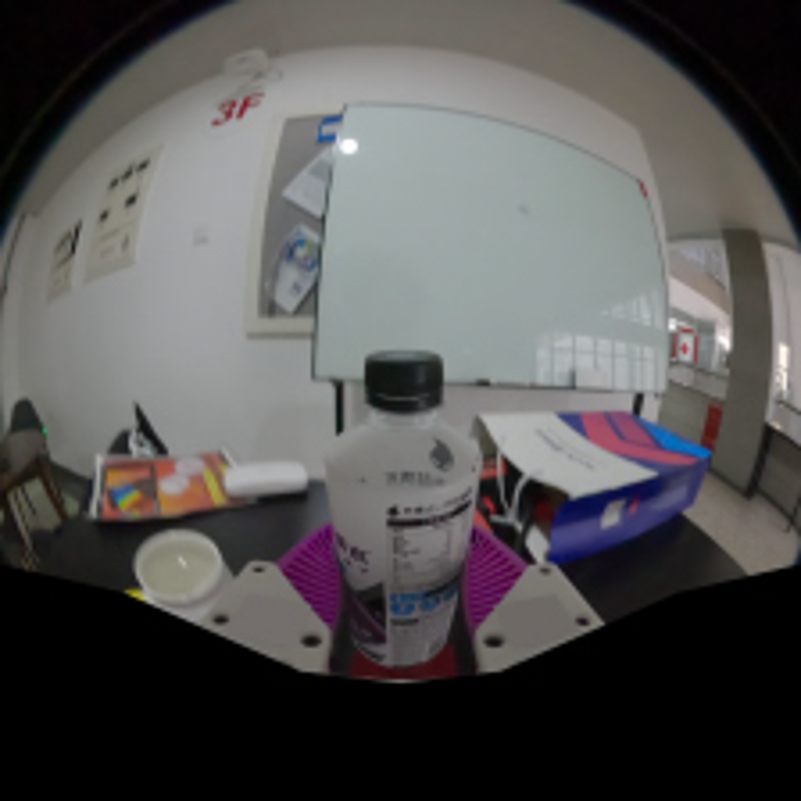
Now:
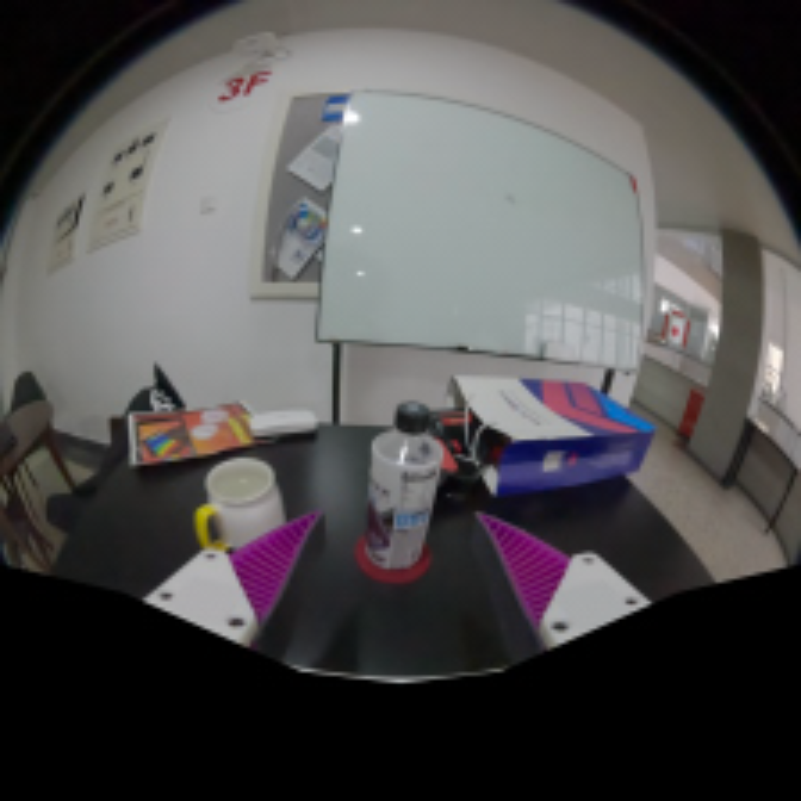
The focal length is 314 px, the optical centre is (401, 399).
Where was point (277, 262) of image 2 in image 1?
[273, 296]
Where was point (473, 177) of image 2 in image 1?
[481, 187]
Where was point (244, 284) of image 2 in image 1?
[239, 320]
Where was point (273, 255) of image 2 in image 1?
[269, 288]
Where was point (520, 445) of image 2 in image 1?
[579, 501]
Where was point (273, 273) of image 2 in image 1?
[270, 308]
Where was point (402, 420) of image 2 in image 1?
moved
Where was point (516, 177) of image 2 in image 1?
[527, 186]
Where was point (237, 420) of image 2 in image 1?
[214, 473]
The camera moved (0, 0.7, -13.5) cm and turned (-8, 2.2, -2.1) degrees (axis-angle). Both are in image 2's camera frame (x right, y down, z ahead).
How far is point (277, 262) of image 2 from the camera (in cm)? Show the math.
In image 1: (273, 296)
Lens distortion: too large to triangulate
Estimated depth ≈ 112.1 cm
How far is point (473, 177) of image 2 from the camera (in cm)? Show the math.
In image 1: (481, 187)
Lens distortion: too large to triangulate
Estimated depth ≈ 75.7 cm
